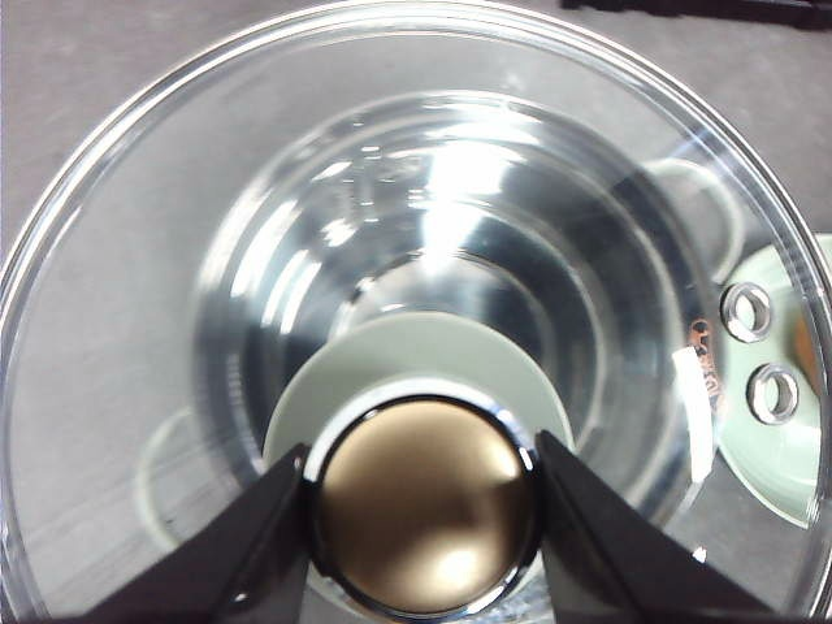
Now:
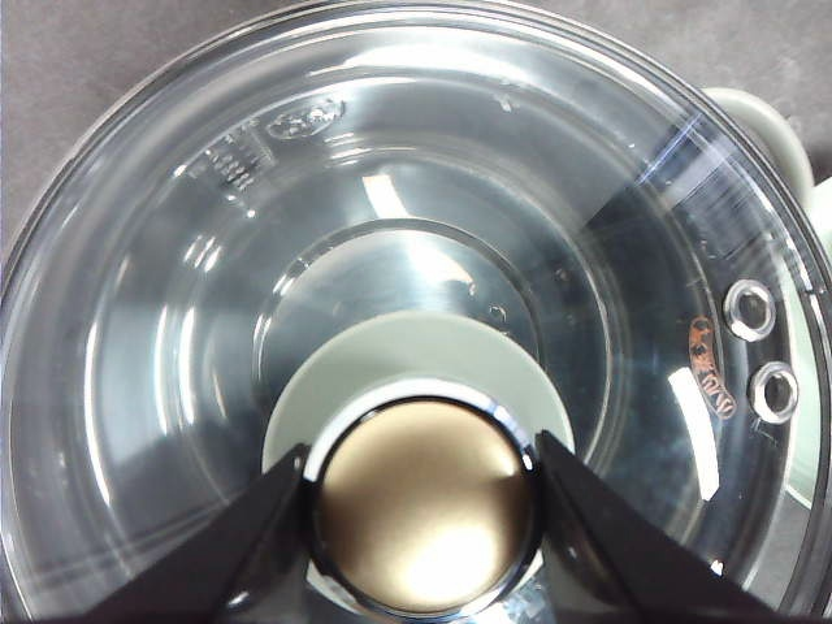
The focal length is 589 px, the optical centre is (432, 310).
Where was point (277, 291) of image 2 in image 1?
[359, 291]
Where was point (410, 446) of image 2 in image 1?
moved
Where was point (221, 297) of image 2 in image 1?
[323, 287]
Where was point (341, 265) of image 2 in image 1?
[406, 276]
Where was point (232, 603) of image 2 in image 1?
on the gripper
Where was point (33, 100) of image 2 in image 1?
[186, 157]
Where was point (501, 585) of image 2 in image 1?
on the gripper
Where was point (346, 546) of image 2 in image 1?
on the gripper
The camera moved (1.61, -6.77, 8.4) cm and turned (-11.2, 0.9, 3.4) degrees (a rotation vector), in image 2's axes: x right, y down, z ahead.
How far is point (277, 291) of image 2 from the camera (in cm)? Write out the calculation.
Match in image 1: (359, 291)
Lens distortion: small
Corrected for the turn = (359, 291) rotated by (11.2, -0.9, -3.4) degrees = (343, 178)
Disparity in y = 178 - 291 = -113 px
Pixels from centre = 178 - 310 = -132 px
Depth = (focal length * move down - pixels from centre * move ahead) / disparity = (589 * (-6.77) - (-132) * 8.4) / (-113) = (-3987.53 - (-1108.8)) / (-113) = -2878.73 / (-113) = 25.5 cm
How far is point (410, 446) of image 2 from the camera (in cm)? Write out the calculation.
Match in image 1: it moved, so can't triangulate
Depth by eye ≈ 9.0 cm
